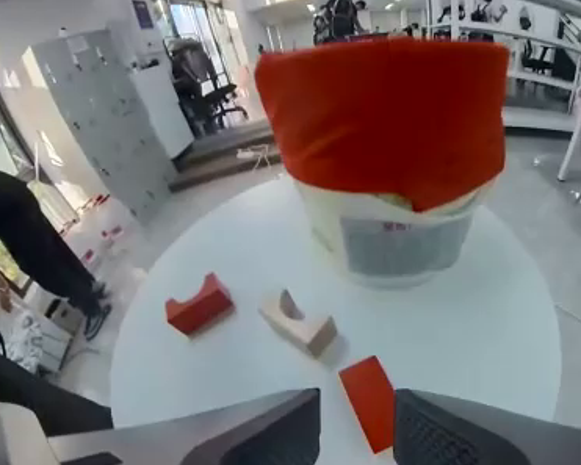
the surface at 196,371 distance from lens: 0.20 metres
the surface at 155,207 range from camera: 2.31 metres
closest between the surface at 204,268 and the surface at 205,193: The surface at 204,268
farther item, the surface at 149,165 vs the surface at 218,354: The surface at 149,165
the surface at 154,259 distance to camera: 1.73 metres
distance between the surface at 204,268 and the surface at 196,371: 0.13 metres
